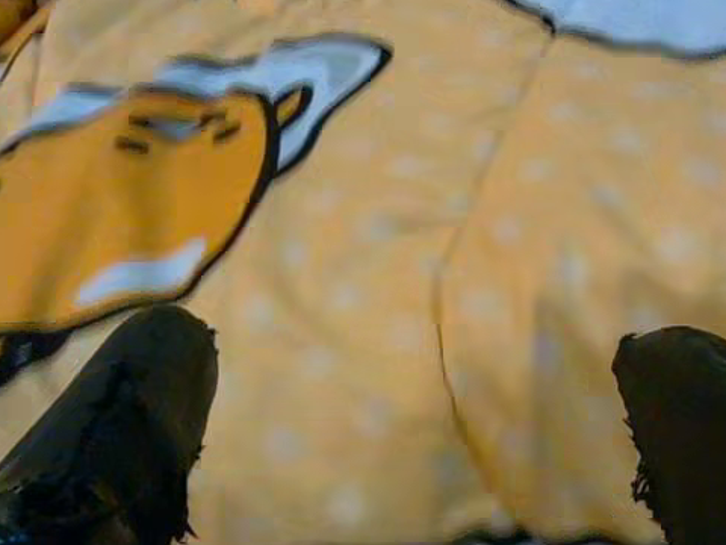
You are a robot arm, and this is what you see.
Prompt: What's the z-distance of the blanket at pixel (418, 317) from the camera, in meters? Digits only.
Response: 0.178

Prompt: what depth is the spot at (557, 474) at
[meters] Digits only.
Response: 0.160

Prompt: What depth would a depth sensor at the camera report for the spot at (593, 6), in meters? Digits only.
Response: 0.248

Prompt: What's the straight distance from the spot at (168, 423) over to the blanket at pixel (418, 317), in meters? Digits only.
Response: 0.108

Prompt: Is the spot at (126, 467) less than 0.03 m away from where the picture was taken?
Response: Nope.

Prompt: How much extra depth does the spot at (232, 133) have over the spot at (472, 205), in meters? Digits only.
Response: 0.054

Prompt: Estimate the distance that separates the spot at (557, 474) and the spot at (126, 467). [meters] Digits only.
Response: 0.125

Prompt: Which one is deeper in the image, the spot at (168, 423) or the spot at (626, 247)?
Response: spot at (626, 247)

